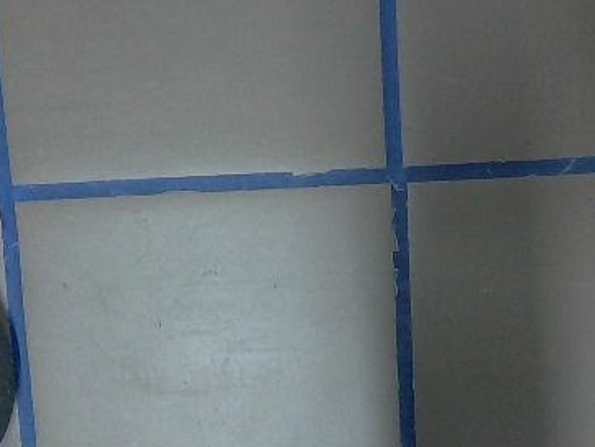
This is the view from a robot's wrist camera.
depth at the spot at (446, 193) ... 46.1 centimeters
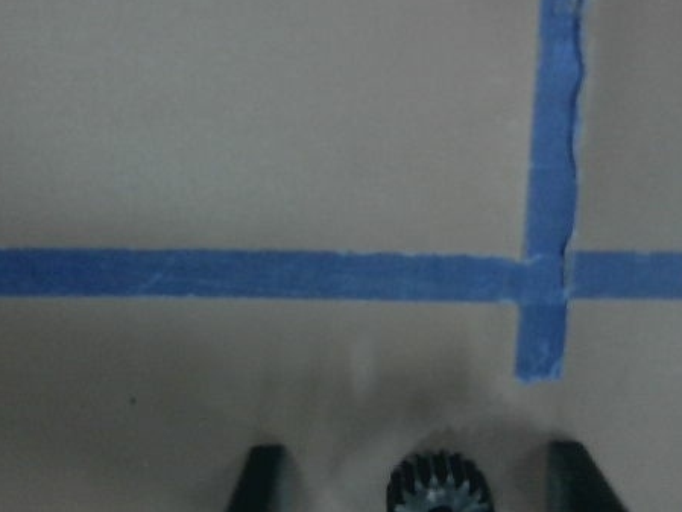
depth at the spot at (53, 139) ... 13.6 centimeters
